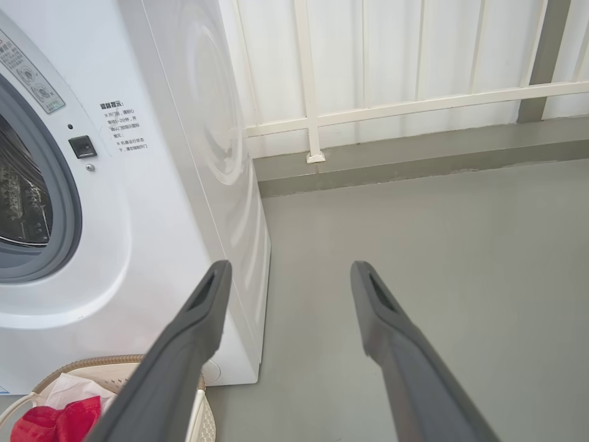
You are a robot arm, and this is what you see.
### distance camera point <426, 160>
Reply in plain English.
The distance from the camera to point <426, 160> is 116.4 centimeters.

### Range to point <424, 193>? Reply in plain English.
In camera coordinates, point <424, 193> has a depth of 109.5 centimeters.

### From where this photo was taken, how far away is point <141, 239>? Reply in plain English.
From where the picture was taken, point <141, 239> is about 35.5 centimeters away.

### Work out how far point <142, 263> is from point <45, 332>. Reply in plain English.
Point <45, 332> lies at a distance from point <142, 263> of about 24.7 centimeters.

### Given point <45, 332> and point <142, 263>, return the one farther from the camera. Reply in plain English.
Measured from the camera, the farther of point <45, 332> and point <142, 263> is point <45, 332>.

### In this picture, how far from the camera is point <398, 135>? Reply in plain English.
The estimated depth of point <398, 135> from the camera is 140.3 centimeters.

### If I'm looking through this camera, how far away is point <461, 310>? Reply in plain English.
The z-distance from the camera to point <461, 310> is 64.5 centimeters.

